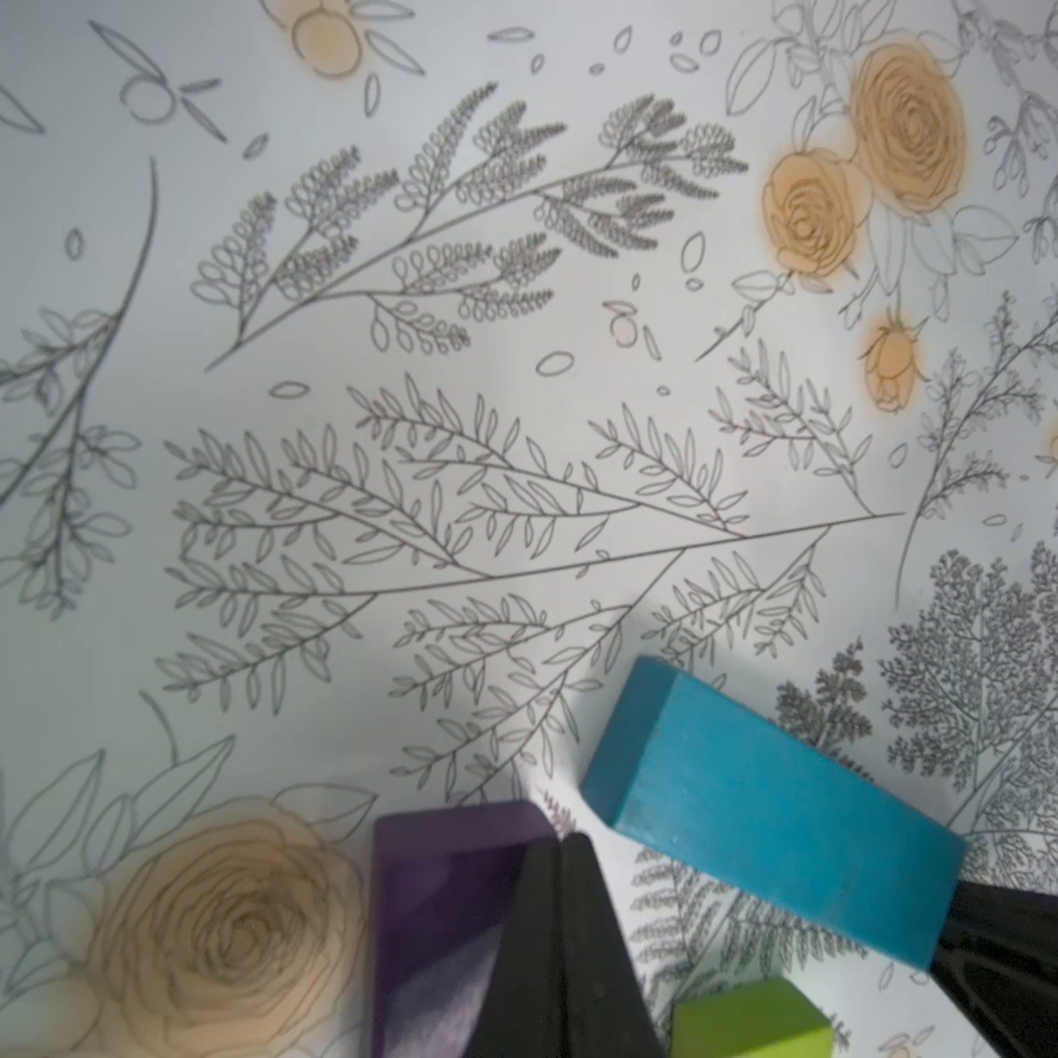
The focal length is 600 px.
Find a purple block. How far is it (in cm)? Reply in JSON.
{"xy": [450, 853], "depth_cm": 9.3}
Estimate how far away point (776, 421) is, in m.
0.13
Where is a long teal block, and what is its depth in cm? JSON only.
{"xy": [704, 784], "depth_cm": 10.8}
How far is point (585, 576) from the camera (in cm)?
11.6
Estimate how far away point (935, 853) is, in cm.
12.8
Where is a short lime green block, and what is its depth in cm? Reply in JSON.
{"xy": [763, 1019], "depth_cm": 12.1}
